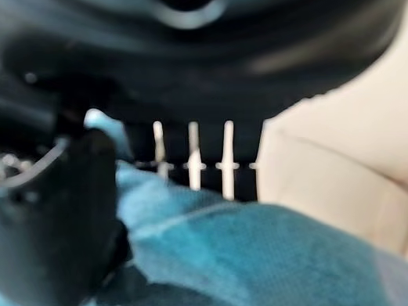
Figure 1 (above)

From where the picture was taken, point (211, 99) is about seven centimetres away.
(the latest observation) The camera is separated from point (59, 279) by six centimetres.
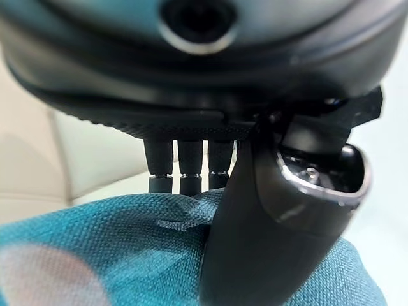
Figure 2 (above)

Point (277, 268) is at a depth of seven centimetres.
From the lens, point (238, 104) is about seven centimetres away.
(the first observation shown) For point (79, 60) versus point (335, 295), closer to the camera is point (79, 60).
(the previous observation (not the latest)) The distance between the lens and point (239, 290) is eight centimetres.
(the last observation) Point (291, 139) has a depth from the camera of seven centimetres.
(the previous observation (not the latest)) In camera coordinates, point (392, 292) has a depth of seven centimetres.
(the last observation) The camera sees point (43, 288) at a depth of eight centimetres.
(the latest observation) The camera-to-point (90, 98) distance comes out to six centimetres.
